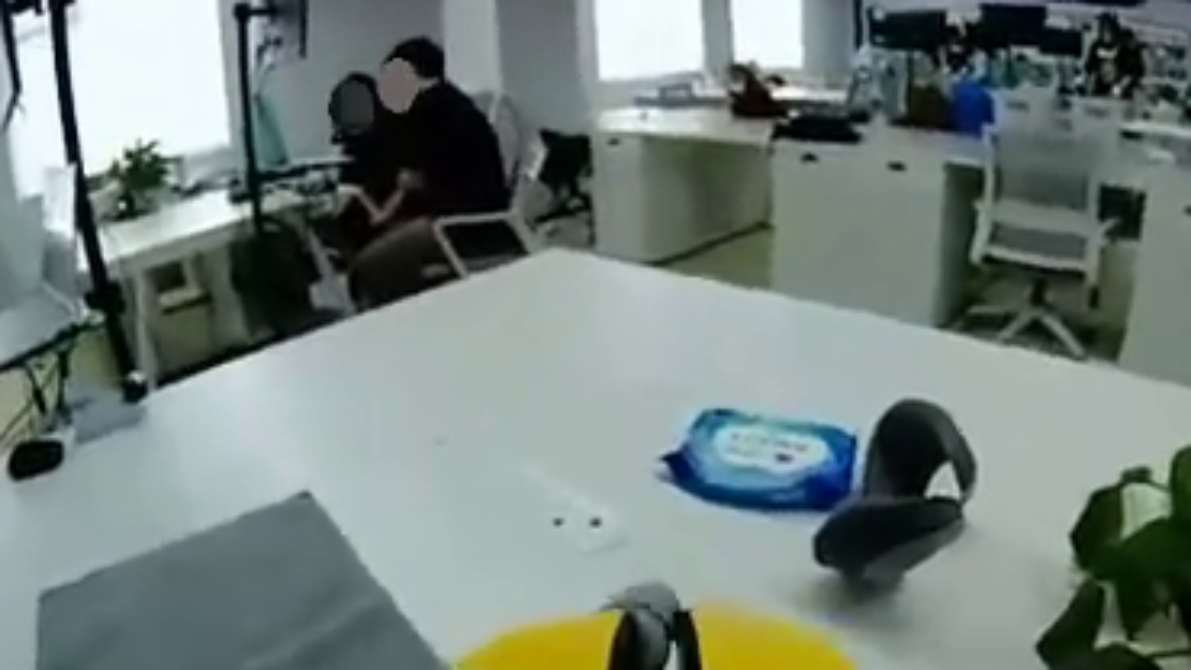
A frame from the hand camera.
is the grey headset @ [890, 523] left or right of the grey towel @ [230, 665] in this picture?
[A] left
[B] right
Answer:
[B]
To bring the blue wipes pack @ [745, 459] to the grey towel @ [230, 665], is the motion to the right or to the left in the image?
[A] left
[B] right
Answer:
[A]
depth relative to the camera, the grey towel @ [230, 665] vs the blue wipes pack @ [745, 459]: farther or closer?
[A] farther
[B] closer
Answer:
[B]
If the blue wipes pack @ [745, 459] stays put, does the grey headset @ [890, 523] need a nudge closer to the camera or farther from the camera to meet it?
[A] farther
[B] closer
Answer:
[A]
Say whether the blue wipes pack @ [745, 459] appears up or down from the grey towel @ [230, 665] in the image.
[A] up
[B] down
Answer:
[A]
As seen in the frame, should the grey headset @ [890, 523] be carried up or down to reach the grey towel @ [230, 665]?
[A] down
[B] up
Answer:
[A]
